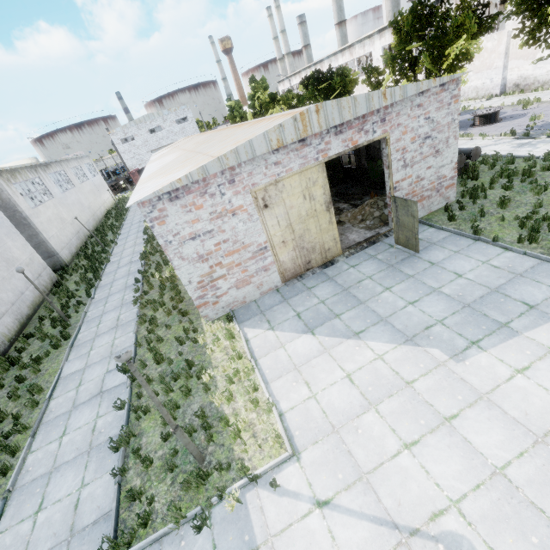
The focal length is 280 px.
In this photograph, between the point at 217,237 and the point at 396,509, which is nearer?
the point at 396,509

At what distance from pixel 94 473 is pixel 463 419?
8660 millimetres

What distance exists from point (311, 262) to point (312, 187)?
2983 mm

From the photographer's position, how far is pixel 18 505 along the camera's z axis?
6.79 m

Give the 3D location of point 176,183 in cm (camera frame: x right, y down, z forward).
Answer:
(-292, -271, 815)

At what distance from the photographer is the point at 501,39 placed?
84.0ft

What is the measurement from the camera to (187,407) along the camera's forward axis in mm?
7707

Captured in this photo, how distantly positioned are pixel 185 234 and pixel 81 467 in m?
6.96

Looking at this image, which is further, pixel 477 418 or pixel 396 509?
pixel 477 418

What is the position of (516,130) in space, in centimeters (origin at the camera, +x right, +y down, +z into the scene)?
(1607, -965, 1833)

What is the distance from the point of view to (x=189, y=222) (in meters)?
8.97

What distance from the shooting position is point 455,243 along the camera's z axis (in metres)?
10.2

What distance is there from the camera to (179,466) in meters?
6.41

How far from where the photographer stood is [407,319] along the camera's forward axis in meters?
7.98

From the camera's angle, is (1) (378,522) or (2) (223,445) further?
(2) (223,445)

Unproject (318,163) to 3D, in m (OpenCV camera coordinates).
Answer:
(1.54, -3.94, 9.74)

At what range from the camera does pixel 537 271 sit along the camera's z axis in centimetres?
799

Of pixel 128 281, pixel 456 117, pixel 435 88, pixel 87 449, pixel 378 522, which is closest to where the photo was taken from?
pixel 378 522

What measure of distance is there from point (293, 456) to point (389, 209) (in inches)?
401

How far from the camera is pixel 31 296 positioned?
17109 mm

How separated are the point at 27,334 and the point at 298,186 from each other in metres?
15.5

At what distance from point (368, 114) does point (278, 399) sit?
975cm

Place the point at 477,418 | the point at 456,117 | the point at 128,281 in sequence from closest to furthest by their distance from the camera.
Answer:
the point at 477,418 < the point at 456,117 < the point at 128,281
